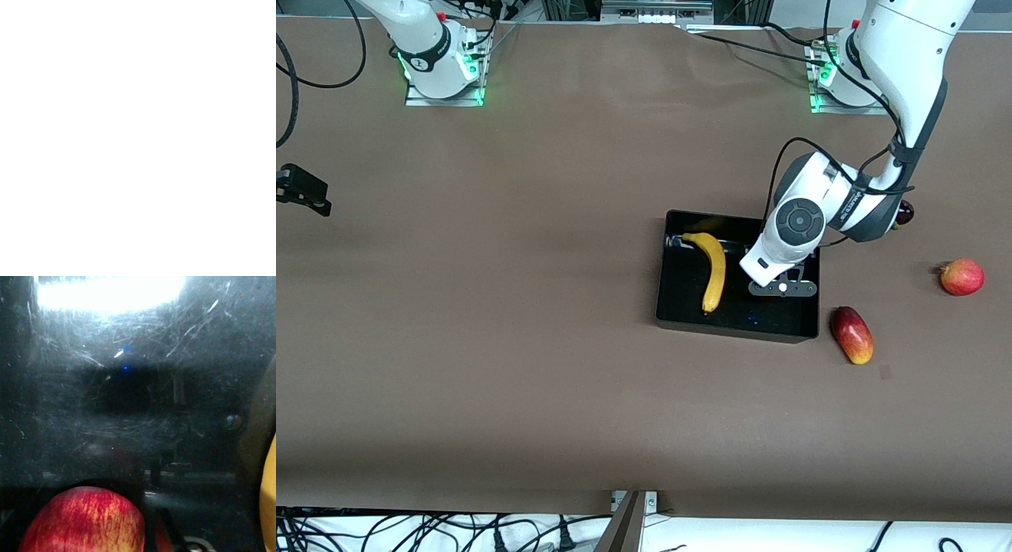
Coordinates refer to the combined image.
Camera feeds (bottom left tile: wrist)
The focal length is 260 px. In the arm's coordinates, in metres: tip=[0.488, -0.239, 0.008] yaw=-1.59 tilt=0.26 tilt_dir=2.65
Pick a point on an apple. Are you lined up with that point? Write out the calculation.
Apple: pixel (82, 530)
Where the gripper would land: (89, 503)
Error right in the picture ≈ 0.004 m
Error up in the picture ≈ 0.016 m (as if seen from straight overhead; perspective puts the point's pixel below the landing spot)
Picture right, in the arm's axes = (cos(yaw), sin(yaw)) = (cos(-1.59), sin(-1.59)) = (-0.019, -1.000)
Picture up, in the arm's axes = (-sin(yaw), cos(yaw)) = (1.000, -0.019)
Move = error right · picture right + error up · picture up = 0.004 · (-0.019, -1.000) + 0.016 · (1.000, -0.019) = (0.016, -0.004) m
New position = tip + move = (0.488, -0.239) + (0.016, -0.004) = (0.504, -0.243) m
Length of the move = √(0.016² + (-0.004)²) = 0.016 m
Lined up (within 0.02 m)? 0.016 < 0.02, so yes
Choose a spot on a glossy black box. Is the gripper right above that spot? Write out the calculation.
Glossy black box: pixel (107, 391)
Where the gripper would land: (89, 503)
Error right in the picture ≈ 0.012 m
Error up in the picture ≈ 0.079 m
Picture right, in the arm's axes = (cos(yaw), sin(yaw)) = (cos(-1.59), sin(-1.59)) = (-0.019, -1.000)
Picture up, in the arm's axes = (-sin(yaw), cos(yaw)) = (1.000, -0.019)
Move = error right · picture right + error up · picture up = 0.012 · (-0.019, -1.000) + 0.079 · (1.000, -0.019) = (0.079, -0.014) m
New position = tip + move = (0.488, -0.239) + (0.079, -0.014) = (0.567, -0.253) m
Length of the move = √(0.079² + (-0.014)²) = 0.080 m
Lined up (within 0.02 m)? 0.080 ≥ 0.02, so no
